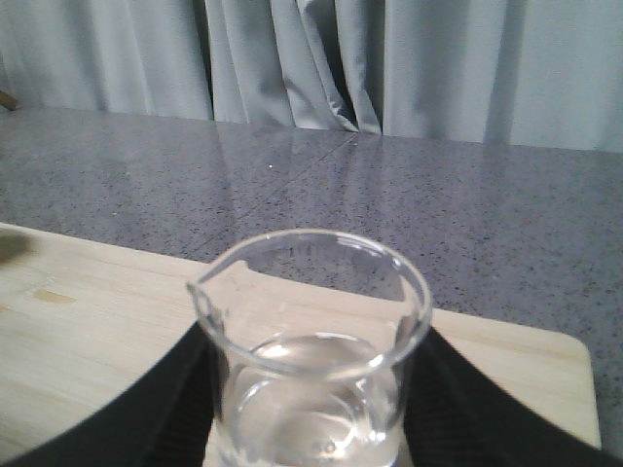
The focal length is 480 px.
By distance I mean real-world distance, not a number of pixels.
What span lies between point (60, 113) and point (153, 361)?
63.5 cm

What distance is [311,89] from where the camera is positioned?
54.2cm

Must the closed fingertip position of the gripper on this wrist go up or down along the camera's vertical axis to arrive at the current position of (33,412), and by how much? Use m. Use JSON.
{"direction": "down", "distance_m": 0.032}

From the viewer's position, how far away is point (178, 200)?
1.238 feet

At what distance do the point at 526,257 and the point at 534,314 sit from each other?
0.057 metres

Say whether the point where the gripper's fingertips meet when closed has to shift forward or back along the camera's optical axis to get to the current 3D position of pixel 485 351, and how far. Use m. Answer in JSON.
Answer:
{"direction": "forward", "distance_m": 0.061}

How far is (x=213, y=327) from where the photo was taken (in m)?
0.107

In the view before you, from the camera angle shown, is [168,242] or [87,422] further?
[168,242]

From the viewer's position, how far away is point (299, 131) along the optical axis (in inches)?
21.79

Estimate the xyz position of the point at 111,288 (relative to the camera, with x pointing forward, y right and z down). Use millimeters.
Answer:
(230, -98, 31)

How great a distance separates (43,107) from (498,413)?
0.827m

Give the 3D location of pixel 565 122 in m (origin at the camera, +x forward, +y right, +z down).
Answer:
(0.462, 0.240, -0.097)

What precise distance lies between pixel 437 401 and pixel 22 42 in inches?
32.25

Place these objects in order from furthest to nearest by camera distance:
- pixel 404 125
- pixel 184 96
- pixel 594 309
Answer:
pixel 184 96 → pixel 404 125 → pixel 594 309

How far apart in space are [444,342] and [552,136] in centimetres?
44.1

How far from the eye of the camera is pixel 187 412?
86 mm

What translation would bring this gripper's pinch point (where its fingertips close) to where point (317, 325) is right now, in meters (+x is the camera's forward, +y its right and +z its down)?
(0.007, 0.000, -0.005)

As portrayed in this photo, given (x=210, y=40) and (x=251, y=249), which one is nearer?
(x=251, y=249)

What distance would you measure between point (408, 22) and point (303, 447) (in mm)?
444

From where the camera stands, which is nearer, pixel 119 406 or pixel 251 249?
pixel 119 406

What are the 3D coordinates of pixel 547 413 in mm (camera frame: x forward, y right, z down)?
(152, 73, 60)

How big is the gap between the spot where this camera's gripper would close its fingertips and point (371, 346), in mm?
14

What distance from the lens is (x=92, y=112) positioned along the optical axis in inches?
27.31

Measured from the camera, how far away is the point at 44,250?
0.886ft

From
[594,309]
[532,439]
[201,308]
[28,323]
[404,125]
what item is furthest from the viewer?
[404,125]

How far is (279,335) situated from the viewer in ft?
0.404

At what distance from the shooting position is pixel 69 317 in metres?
0.210
